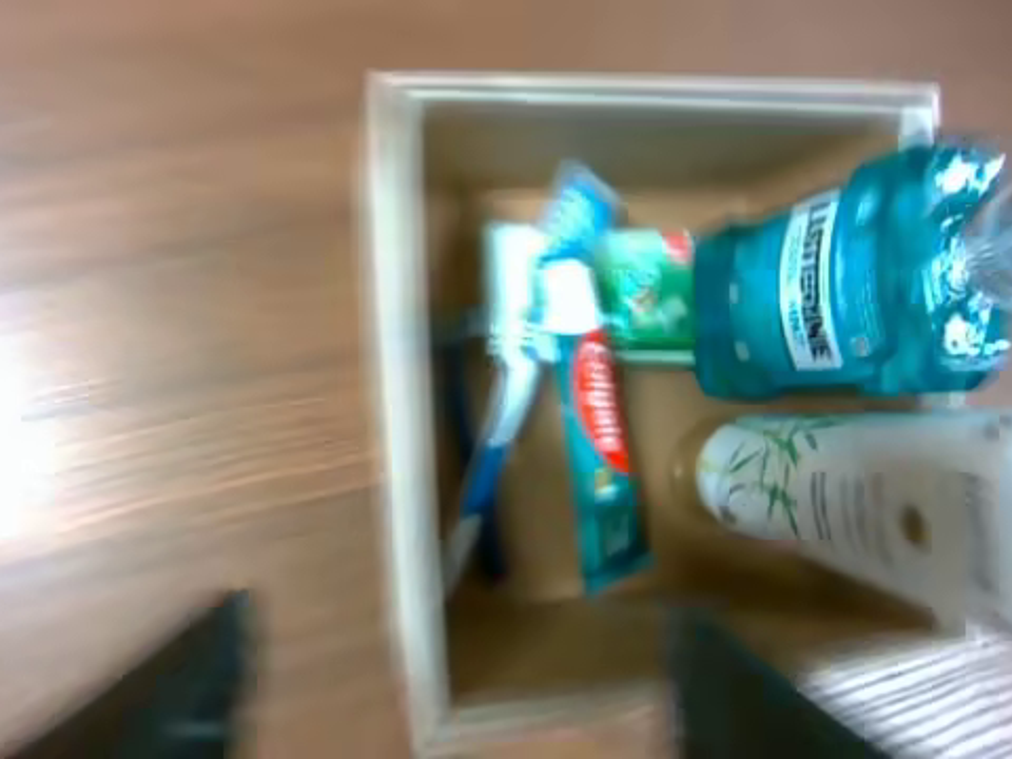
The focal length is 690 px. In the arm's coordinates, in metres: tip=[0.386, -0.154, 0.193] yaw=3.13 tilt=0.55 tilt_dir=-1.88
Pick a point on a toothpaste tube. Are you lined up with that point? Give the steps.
Toothpaste tube: at (597, 456)
Going straight down, the gripper lands at: (391, 521)
Error right in the picture ≈ 0.089 m
Error up in the picture ≈ 0.016 m
Picture right, in the arm's axes = (cos(yaw), sin(yaw)) = (cos(3.13), sin(3.13)) = (-1.000, 0.012)
Picture up, in the arm's axes = (-sin(yaw), cos(yaw)) = (-0.012, -1.000)
Move = error right × picture right + error up × picture up = 0.089 × (-1.000, 0.012) + 0.016 × (-0.012, -1.000) = (-0.089, -0.015) m
Target = tip + move = (0.386, -0.154) + (-0.089, -0.015) = (0.297, -0.169) m
Distance to move = √((-0.089)² + (-0.015)²) = 0.090 m
Lined up (within 0.02 m)? 0.090 ≥ 0.02, so no
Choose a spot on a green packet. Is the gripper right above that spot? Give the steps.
Green packet: at (648, 285)
Going straight down, the gripper lands at: (391, 521)
Error right in the picture ≈ 0.114 m
Error up in the picture ≈ 0.088 m
Picture right, in the arm's axes = (cos(yaw), sin(yaw)) = (cos(3.13), sin(3.13)) = (-1.000, 0.012)
Picture up, in the arm's axes = (-sin(yaw), cos(yaw)) = (-0.012, -1.000)
Move = error right × picture right + error up × picture up = 0.114 × (-1.000, 0.012) + 0.088 × (-0.012, -1.000) = (-0.115, -0.087) m
Target = tip + move = (0.386, -0.154) + (-0.115, -0.087) = (0.271, -0.241) m
Distance to move = √((-0.115)² + (-0.087)²) = 0.144 m
Lined up (within 0.02 m)? 0.144 ≥ 0.02, so no
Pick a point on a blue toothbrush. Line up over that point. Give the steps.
Blue toothbrush: at (492, 456)
Going straight down, the gripper lands at: (391, 521)
Error right in the picture ≈ 0.050 m
Error up in the picture ≈ 0.015 m
Picture right, in the arm's axes = (cos(yaw), sin(yaw)) = (cos(3.13), sin(3.13)) = (-1.000, 0.012)
Picture up, in the arm's axes = (-sin(yaw), cos(yaw)) = (-0.012, -1.000)
Move = error right × picture right + error up × picture up = 0.050 × (-1.000, 0.012) + 0.015 × (-0.012, -1.000) = (-0.050, -0.014) m
Target = tip + move = (0.386, -0.154) + (-0.050, -0.014) = (0.336, -0.168) m
Distance to move = √((-0.050)² + (-0.014)²) = 0.052 m
Lined up before the move (within 0.02 m)? 0.052 ≥ 0.02, so no
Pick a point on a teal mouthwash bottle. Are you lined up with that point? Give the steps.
Teal mouthwash bottle: at (840, 285)
Going straight down, the gripper lands at: (391, 521)
Error right in the picture ≈ 0.142 m
Error up in the picture ≈ 0.075 m
Picture right, in the arm's axes = (cos(yaw), sin(yaw)) = (cos(3.13), sin(3.13)) = (-1.000, 0.012)
Picture up, in the arm's axes = (-sin(yaw), cos(yaw)) = (-0.012, -1.000)
Move = error right × picture right + error up × picture up = 0.142 × (-1.000, 0.012) + 0.075 × (-0.012, -1.000) = (-0.143, -0.073) m
Target = tip + move = (0.386, -0.154) + (-0.143, -0.073) = (0.243, -0.227) m
Distance to move = √((-0.143)² + (-0.073)²) = 0.161 m
Lined up (within 0.02 m)? 0.161 ≥ 0.02, so no
